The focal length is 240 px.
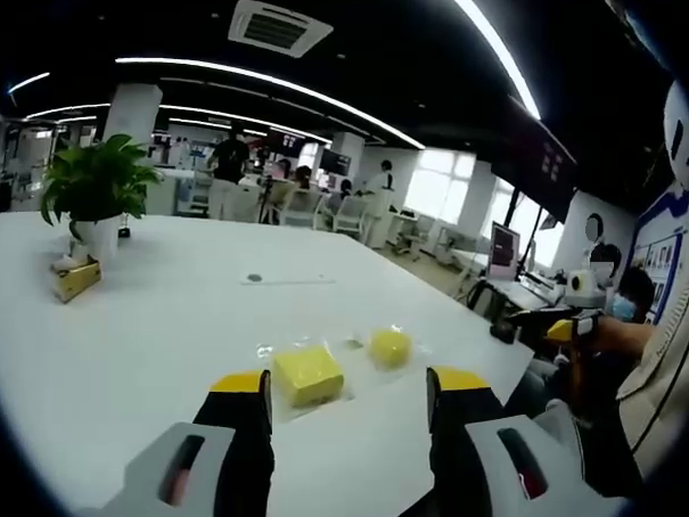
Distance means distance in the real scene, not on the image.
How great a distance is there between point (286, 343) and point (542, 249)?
15.359ft

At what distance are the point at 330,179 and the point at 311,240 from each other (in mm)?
3107

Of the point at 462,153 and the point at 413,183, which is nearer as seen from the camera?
the point at 462,153

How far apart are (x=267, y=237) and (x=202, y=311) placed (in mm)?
603

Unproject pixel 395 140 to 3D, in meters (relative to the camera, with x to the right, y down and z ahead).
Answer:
(1.390, -3.236, 5.957)

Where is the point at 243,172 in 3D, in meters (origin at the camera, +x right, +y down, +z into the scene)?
(-1.234, -1.042, 2.617)

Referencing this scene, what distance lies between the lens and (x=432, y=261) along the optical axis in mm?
4946

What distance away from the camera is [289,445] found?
8.71 inches

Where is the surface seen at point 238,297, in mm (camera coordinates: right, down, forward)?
(-239, 88, 502)

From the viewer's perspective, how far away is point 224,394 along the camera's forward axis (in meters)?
0.078

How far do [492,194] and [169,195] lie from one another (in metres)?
5.638

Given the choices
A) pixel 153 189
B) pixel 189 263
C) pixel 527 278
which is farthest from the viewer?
pixel 153 189

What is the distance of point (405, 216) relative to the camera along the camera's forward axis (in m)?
4.822

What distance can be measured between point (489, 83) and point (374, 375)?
3559mm

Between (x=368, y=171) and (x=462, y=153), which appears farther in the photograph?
(x=368, y=171)

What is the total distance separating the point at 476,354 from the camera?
1.710 feet

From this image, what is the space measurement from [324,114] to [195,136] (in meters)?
3.284

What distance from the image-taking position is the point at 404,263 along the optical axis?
4215mm

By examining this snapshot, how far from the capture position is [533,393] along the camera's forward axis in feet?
2.185

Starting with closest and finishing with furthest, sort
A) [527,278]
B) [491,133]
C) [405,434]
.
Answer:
[405,434], [527,278], [491,133]

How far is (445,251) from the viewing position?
4.800 m

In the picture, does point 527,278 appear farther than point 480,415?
Yes

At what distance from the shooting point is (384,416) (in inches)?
11.91
